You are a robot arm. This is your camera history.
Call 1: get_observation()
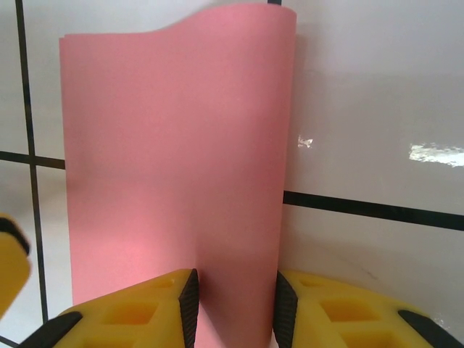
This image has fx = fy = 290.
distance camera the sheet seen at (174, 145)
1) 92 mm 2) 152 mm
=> 1)
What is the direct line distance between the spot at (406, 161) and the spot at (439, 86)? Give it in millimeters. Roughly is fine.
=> 19 mm
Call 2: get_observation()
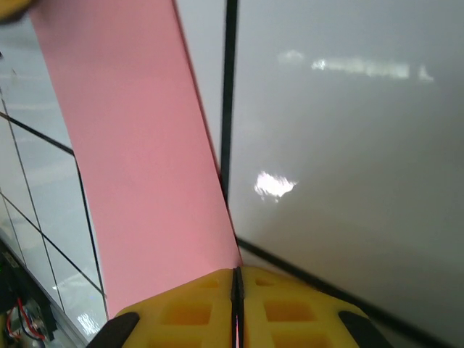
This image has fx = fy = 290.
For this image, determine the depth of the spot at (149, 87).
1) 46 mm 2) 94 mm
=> 2)
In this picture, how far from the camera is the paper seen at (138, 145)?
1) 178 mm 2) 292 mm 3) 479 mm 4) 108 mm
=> 4)
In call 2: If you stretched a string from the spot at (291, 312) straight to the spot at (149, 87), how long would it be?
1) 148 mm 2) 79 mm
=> 2)
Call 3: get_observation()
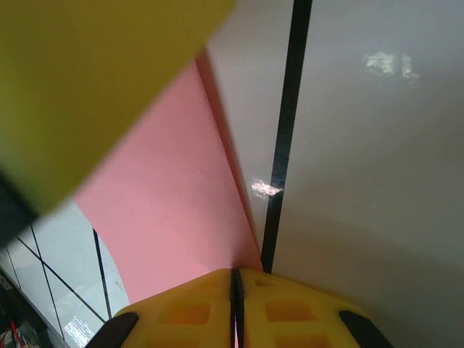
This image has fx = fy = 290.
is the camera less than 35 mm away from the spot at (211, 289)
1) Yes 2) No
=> 2)
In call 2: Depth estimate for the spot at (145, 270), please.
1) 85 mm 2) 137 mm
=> 2)
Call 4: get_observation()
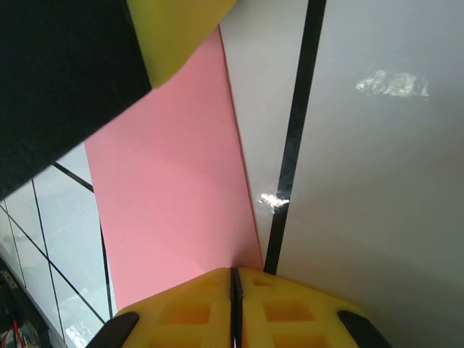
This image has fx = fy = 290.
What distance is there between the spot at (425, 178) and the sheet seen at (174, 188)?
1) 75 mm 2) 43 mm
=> 1)
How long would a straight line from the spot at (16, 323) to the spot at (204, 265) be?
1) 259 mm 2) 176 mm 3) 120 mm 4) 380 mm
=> 4)
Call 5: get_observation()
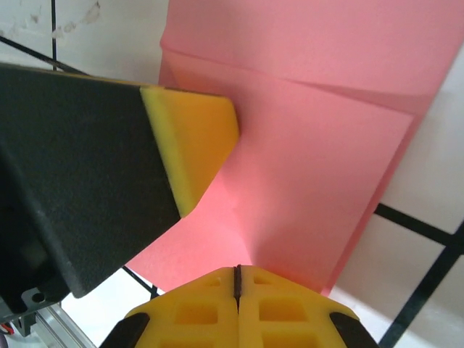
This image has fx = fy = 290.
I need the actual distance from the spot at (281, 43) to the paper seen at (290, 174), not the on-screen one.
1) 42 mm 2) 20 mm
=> 1)
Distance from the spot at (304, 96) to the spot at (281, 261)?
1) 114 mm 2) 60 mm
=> 2)
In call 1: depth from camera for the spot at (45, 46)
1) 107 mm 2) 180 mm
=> 1)
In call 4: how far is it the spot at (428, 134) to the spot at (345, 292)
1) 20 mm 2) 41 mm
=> 2)
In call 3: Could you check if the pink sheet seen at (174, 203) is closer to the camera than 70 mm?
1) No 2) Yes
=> 1)
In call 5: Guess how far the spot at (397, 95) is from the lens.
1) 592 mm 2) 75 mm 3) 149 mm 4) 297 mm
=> 2)
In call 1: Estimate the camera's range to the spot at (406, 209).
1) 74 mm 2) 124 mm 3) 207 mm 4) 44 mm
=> 1)
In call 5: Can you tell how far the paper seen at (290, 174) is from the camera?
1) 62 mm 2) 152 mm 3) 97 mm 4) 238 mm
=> 3)
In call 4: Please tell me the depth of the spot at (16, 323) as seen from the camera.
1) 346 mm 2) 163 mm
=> 1)
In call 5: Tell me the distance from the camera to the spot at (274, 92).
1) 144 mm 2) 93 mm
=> 2)
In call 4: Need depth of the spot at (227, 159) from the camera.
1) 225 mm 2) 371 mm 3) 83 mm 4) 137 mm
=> 3)
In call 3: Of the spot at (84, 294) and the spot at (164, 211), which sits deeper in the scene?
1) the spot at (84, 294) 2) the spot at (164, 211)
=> 1)
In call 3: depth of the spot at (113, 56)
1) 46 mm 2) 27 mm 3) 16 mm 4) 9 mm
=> 2)
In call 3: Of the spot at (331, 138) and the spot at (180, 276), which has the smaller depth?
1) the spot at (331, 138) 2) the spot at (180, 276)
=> 1)
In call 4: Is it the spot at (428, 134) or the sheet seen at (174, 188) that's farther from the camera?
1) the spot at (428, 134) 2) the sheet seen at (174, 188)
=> 2)
